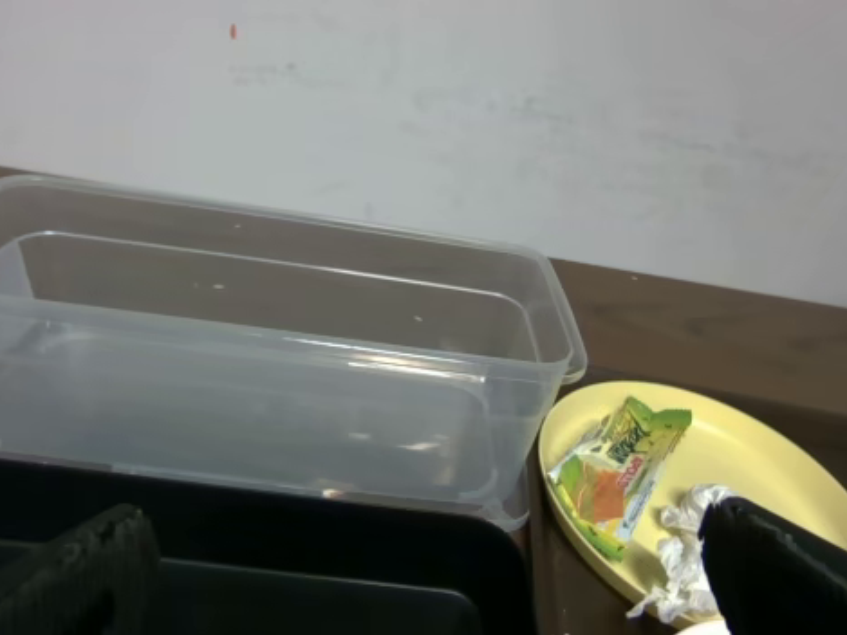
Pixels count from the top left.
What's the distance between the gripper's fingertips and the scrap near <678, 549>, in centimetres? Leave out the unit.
24.6

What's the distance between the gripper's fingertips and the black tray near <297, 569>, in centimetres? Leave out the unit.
19.2

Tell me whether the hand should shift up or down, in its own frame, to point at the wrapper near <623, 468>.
down

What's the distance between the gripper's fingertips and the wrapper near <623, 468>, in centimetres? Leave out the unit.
27.3

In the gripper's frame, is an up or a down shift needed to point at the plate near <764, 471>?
down

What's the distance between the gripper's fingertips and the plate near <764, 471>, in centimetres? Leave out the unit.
34.4

